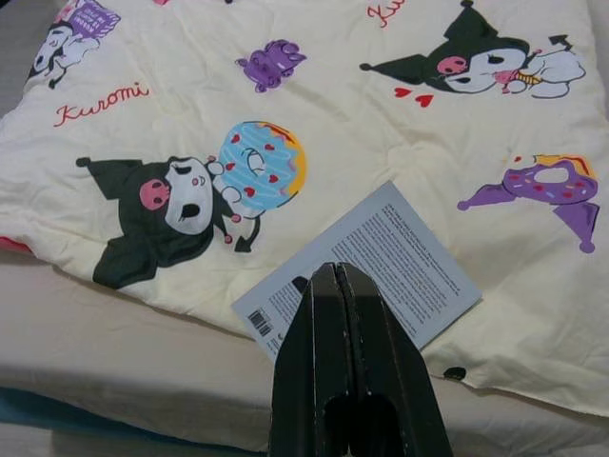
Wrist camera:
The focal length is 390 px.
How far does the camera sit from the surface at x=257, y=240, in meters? 0.431 m.
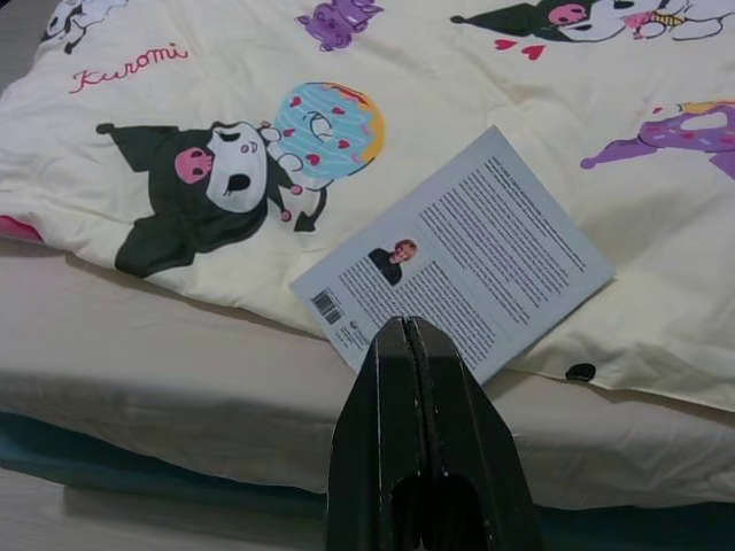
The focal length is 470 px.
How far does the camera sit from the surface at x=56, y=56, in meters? 0.587 m.
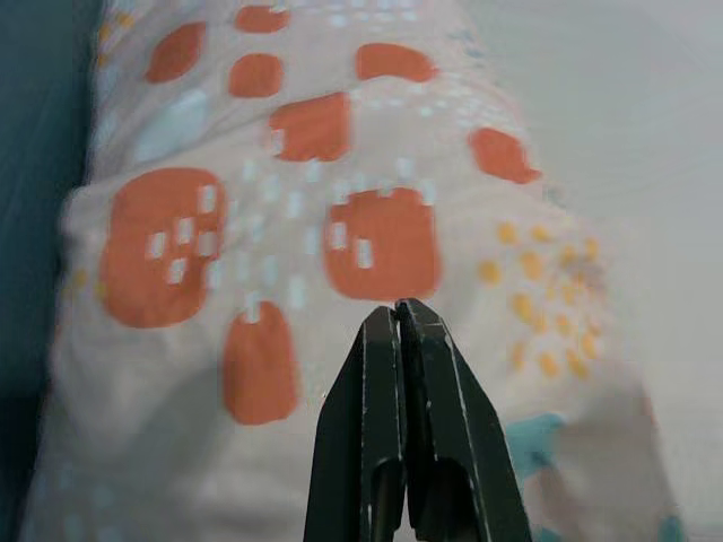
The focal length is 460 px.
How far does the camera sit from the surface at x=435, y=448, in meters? 0.067 m.
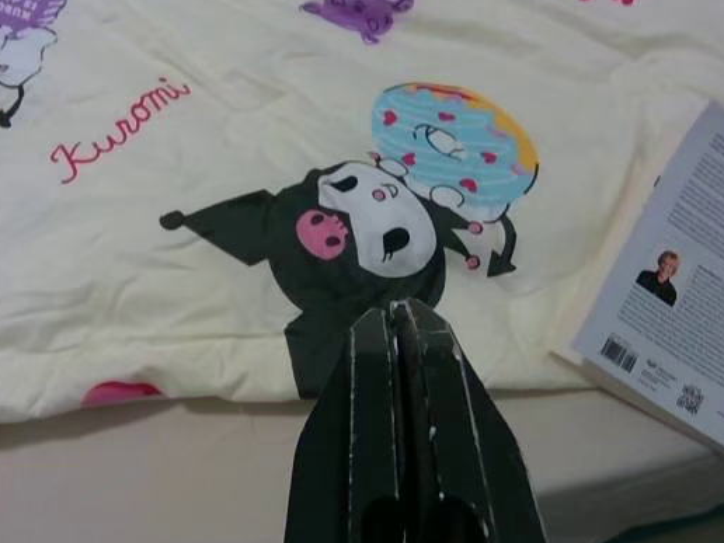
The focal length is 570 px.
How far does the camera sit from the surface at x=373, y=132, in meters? 0.461 m.
